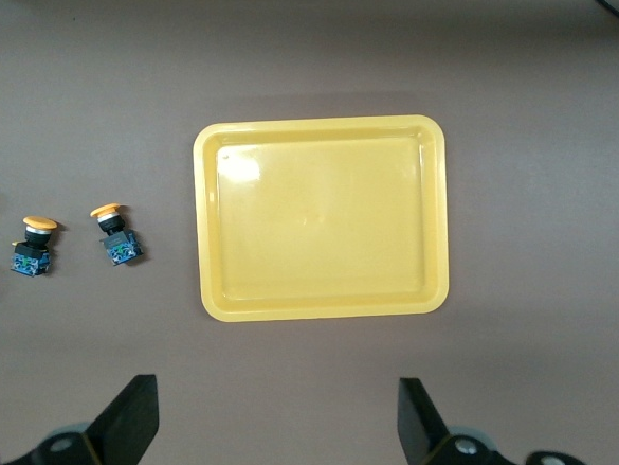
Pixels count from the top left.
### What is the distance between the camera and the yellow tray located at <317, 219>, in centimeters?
57.5 centimeters

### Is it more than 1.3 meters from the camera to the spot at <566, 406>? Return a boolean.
false

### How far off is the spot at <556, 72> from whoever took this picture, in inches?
22.4 inches

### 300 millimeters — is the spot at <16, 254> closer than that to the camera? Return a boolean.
false

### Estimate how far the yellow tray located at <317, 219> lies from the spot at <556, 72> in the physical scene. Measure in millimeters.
390 millimeters

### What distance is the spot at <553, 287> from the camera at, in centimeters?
57.7 centimeters

